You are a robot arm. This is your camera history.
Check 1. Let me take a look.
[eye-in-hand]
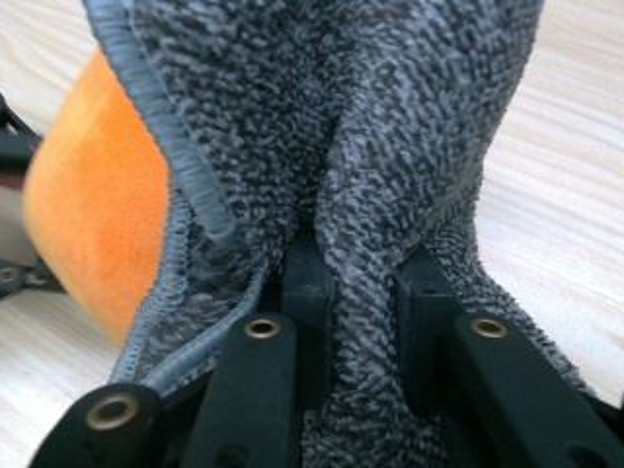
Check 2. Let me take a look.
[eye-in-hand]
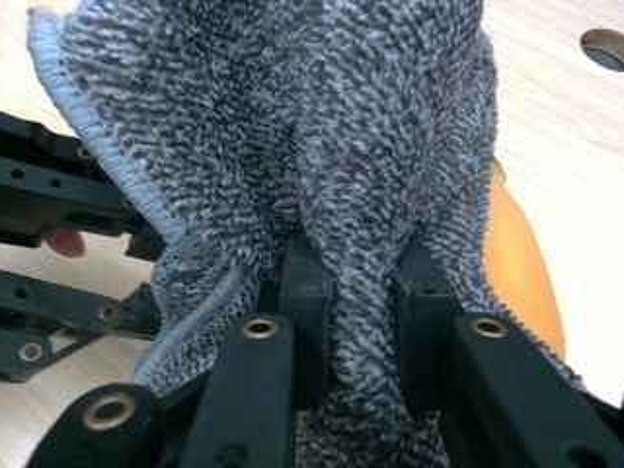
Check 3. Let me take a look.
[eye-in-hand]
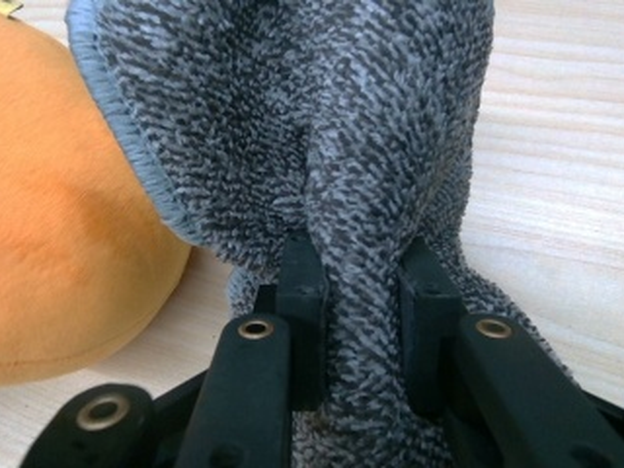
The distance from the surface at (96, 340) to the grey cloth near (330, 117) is 0.119 m.
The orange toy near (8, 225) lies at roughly 0.125 m from the camera.
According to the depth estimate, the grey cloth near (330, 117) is 0.079 m from the camera.
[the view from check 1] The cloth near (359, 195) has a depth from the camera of 0.080 m.
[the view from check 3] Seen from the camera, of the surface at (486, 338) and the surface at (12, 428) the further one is the surface at (12, 428).
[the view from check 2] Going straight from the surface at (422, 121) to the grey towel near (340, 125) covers 0.015 m.
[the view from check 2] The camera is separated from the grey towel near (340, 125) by 0.077 m.
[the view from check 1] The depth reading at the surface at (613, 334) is 0.184 m.
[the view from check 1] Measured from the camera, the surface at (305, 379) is 0.076 m away.
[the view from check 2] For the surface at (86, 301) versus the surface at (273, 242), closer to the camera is the surface at (273, 242).
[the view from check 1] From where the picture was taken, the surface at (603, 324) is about 0.186 m away.
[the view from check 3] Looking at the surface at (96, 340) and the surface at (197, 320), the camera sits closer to the surface at (96, 340).
